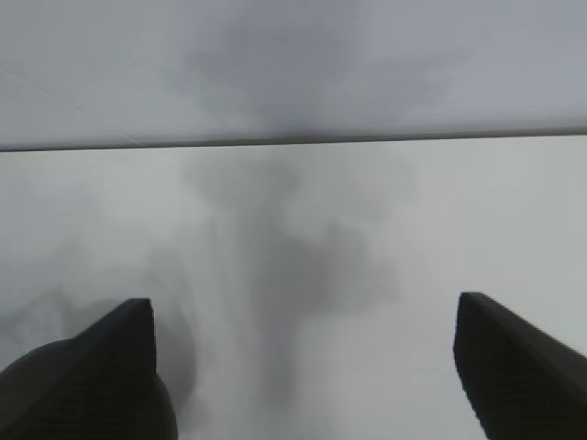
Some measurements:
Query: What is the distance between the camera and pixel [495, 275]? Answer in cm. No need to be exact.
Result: 36 centimetres.
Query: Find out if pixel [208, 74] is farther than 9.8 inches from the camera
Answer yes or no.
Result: Yes.
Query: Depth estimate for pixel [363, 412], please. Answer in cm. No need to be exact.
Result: 34 centimetres.
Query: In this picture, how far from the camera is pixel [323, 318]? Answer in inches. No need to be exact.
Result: 14 inches.
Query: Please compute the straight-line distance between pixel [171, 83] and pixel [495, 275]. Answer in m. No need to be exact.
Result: 0.30 metres.
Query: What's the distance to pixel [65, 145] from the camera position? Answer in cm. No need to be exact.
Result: 52 centimetres.
